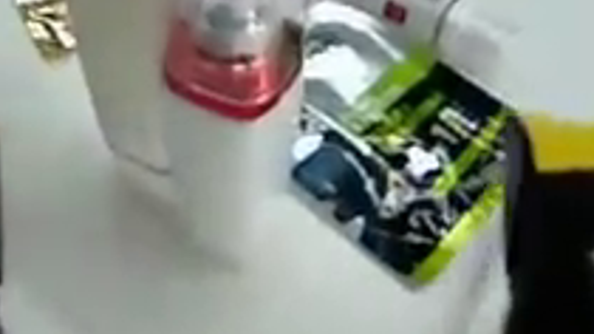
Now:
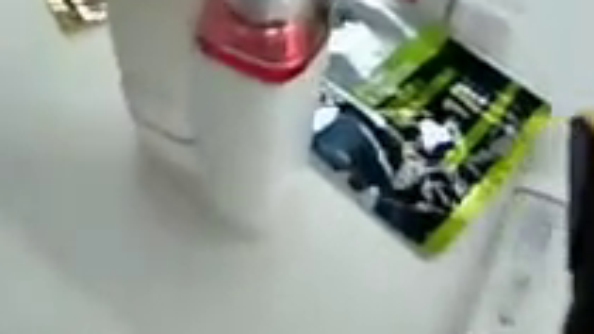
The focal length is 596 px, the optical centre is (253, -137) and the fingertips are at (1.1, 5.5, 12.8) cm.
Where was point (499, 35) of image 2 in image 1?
[489, 57]
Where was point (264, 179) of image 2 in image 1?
[243, 211]
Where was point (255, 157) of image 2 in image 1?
[232, 190]
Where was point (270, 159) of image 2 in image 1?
[247, 192]
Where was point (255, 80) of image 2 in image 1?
[225, 117]
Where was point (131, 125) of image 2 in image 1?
[110, 157]
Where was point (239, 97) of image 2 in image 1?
[210, 133]
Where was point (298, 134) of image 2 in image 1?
[275, 166]
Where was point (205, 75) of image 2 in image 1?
[175, 110]
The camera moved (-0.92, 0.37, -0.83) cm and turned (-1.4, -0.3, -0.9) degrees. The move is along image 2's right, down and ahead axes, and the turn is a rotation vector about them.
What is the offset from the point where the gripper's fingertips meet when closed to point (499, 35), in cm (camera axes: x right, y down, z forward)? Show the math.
In image 1: (489, 57)
Lens distortion: too large to triangulate
Depth ≈ 31.8 cm
Right of the camera ≈ 14.4 cm
Down from the camera ≈ 10.1 cm
Offset = (right, down, depth) - fingertips = (14.4, 10.1, 31.8) - (1.1, 5.5, 12.8) = (13.3, 4.6, 19.0) cm
Between the fingers? no
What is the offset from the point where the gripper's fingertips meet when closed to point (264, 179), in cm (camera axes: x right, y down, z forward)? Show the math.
In image 1: (243, 211)
Lens distortion: too large to triangulate
Depth ≈ 20.1 cm
Right of the camera ≈ 0.4 cm
Down from the camera ≈ 11.9 cm
Offset = (right, down, depth) - fingertips = (0.4, 11.9, 20.1) - (1.1, 5.5, 12.8) = (-0.7, 6.4, 7.3) cm
Between the fingers? no
